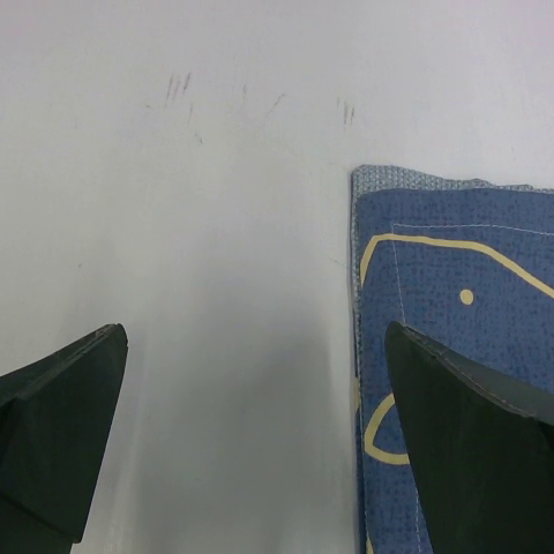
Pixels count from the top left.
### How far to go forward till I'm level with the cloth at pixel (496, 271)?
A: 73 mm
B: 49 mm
B

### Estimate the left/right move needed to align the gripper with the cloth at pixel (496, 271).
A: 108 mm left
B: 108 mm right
B

